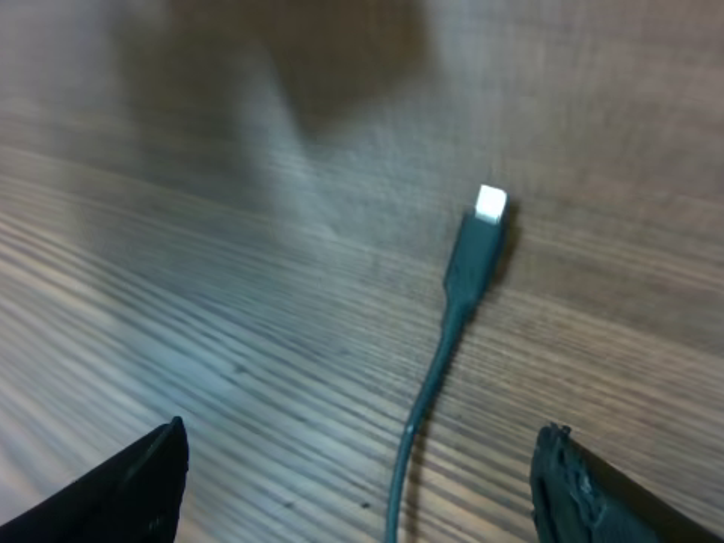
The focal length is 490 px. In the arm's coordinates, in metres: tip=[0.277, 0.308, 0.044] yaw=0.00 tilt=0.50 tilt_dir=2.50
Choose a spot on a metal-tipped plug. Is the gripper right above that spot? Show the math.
Metal-tipped plug: pixel (489, 202)
Going straight down, the gripper lands at: (434, 365)
Error right in the picture ≈ 0.014 m
Error up in the picture ≈ 0.047 m
Picture right, in the arm's axes = (cos(yaw), sin(yaw)) = (cos(0.00), sin(0.00)) = (1.000, 0.000)
Picture up, in the arm's axes = (-sin(yaw), cos(yaw)) = (0.000, 1.000)
Move = error right · picture right + error up · picture up = 0.014 · (1.000, 0.000) + 0.047 · (0.000, 1.000) = (0.014, 0.047) m
Target = tip + move = (0.277, 0.308) + (0.014, 0.047) = (0.291, 0.355) m
Length of the move = √(0.014² + 0.047²) = 0.049 m
Lined up (within 0.02 m)? 0.049 ≥ 0.02, so no
